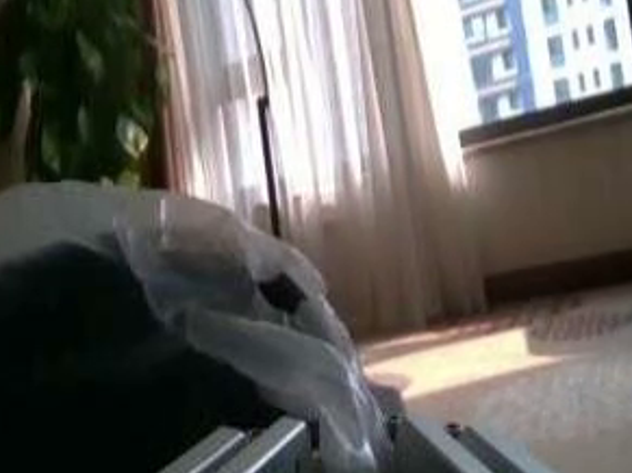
From the surface at (468, 261) to the surface at (302, 31) it is 1.0 meters.
The distance of the surface at (450, 215) from the surface at (211, 74) is about 1.2 meters.
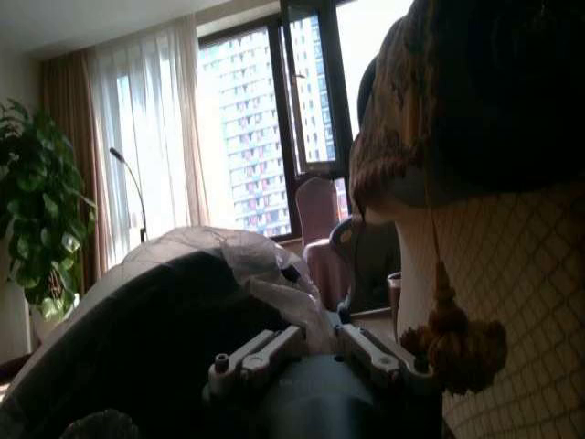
From the surface at (348, 53) to the surface at (339, 281) it is 1.8 meters.
The distance of the surface at (224, 217) from the surface at (316, 110) is about 1.2 meters.
